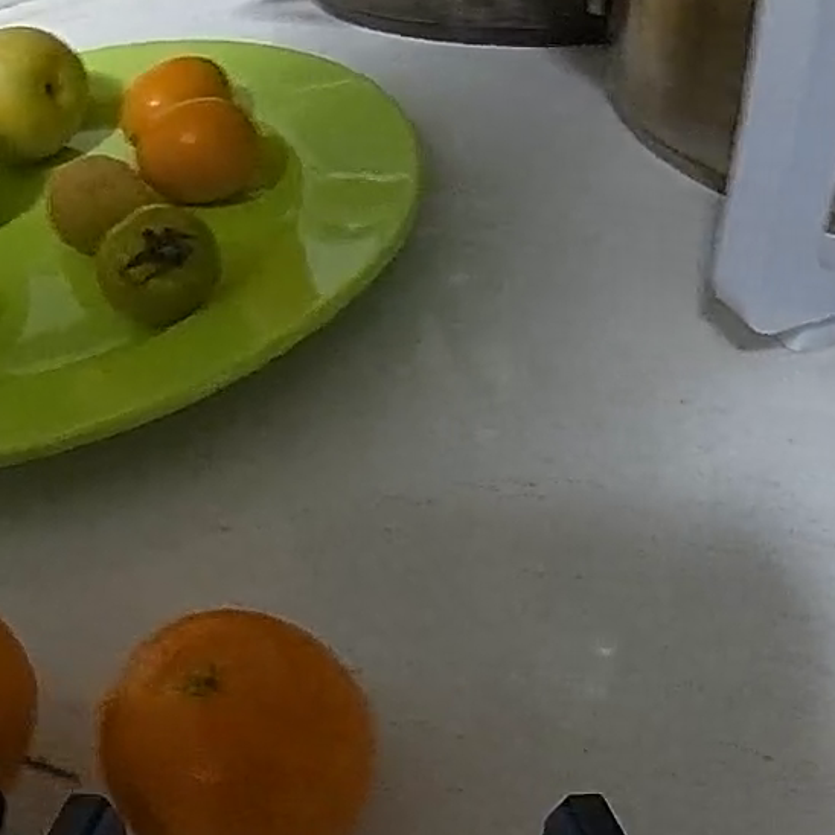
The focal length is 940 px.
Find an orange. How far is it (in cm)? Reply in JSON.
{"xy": [236, 739], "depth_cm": 12.3}
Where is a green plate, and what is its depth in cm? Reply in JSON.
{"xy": [51, 375], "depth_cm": 20.8}
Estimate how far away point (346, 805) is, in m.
0.130
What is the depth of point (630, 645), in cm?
16.7
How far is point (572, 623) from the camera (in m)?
0.171
